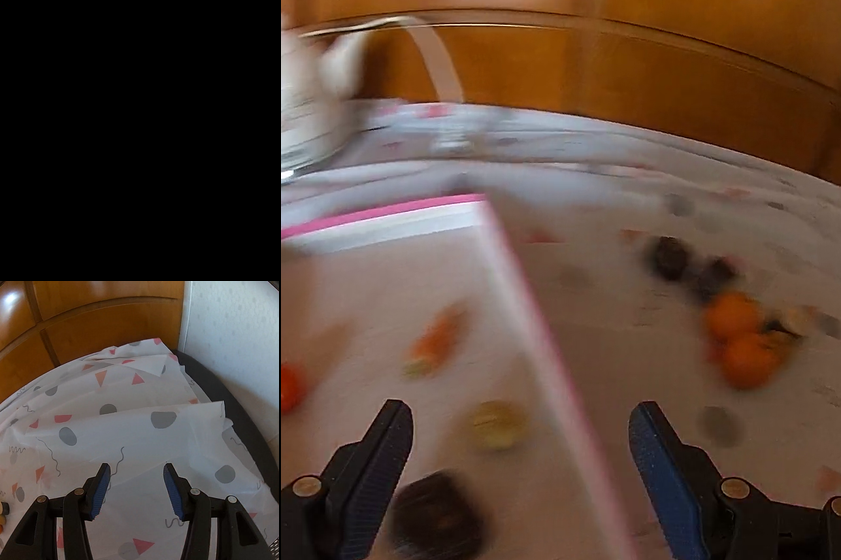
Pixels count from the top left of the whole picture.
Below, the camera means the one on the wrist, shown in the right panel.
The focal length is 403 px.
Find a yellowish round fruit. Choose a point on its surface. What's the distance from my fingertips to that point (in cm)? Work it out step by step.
Where the fingertips would meet: pixel (519, 404), depth ≈ 13.1 cm
Yellowish round fruit: pixel (496, 424), depth ≈ 19.5 cm
Forward = object depth - fingertip depth = 19.5 - 13.1 = 6.4 cm
Right of the fingertips ≈ -1.1 cm
Down from the fingertips ≈ 2.8 cm
Total distance = √(forward² + right² + down²) = √(6.4² + (-1.1)² + 2.8²) = 7.1 cm
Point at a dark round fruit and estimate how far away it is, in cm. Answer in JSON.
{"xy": [437, 524], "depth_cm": 15.1}
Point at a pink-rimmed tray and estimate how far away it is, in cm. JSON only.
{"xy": [523, 288], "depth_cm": 25.2}
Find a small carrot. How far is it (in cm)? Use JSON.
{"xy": [437, 338], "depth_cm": 23.5}
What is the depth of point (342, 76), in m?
0.382
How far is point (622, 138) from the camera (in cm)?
45.7
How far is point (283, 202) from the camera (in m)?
0.349
